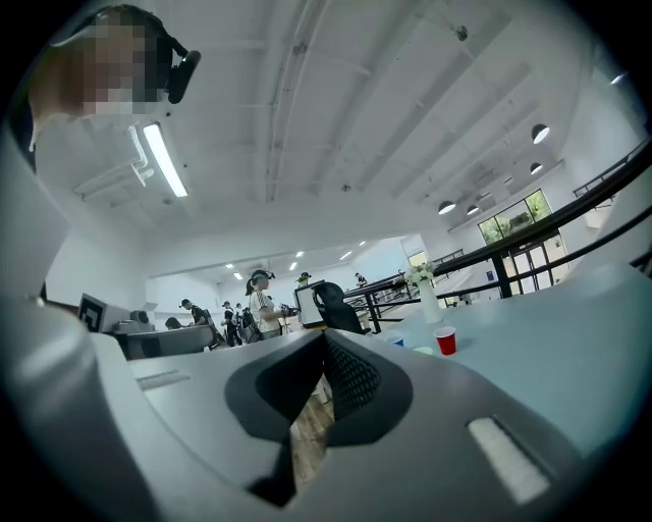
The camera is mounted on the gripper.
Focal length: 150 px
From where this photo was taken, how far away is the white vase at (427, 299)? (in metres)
Its depth is about 0.72m.
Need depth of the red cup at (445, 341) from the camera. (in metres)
The camera is 0.39m from the red cup at (445, 341).
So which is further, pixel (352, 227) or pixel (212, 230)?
It would be pixel (352, 227).
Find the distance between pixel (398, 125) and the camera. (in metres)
About 2.40m.
